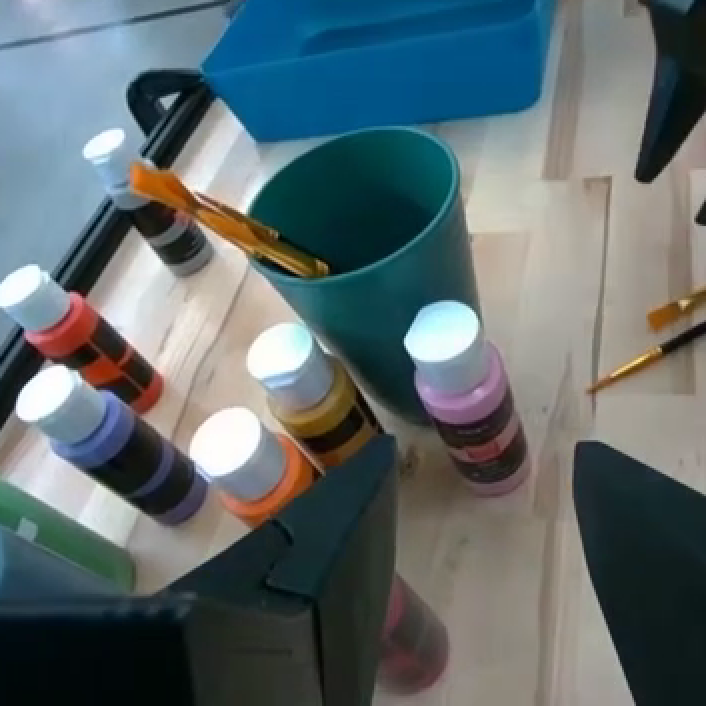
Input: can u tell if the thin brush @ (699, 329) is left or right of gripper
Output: right
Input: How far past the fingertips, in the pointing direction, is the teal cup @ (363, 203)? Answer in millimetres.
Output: 193
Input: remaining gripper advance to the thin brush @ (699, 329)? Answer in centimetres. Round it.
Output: 20
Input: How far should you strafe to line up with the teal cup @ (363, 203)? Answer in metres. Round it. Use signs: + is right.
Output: -0.04
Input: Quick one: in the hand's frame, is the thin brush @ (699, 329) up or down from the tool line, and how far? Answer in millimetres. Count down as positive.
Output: 39
